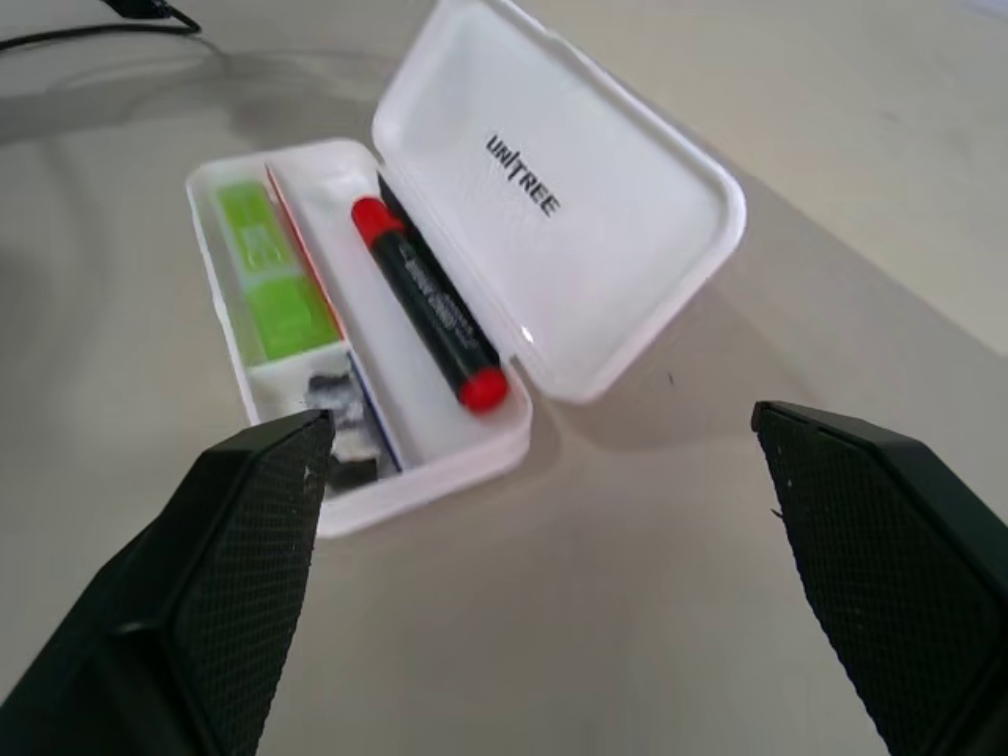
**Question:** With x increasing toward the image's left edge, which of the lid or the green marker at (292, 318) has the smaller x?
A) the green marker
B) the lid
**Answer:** B) the lid

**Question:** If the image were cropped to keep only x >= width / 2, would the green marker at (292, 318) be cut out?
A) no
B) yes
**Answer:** B) yes

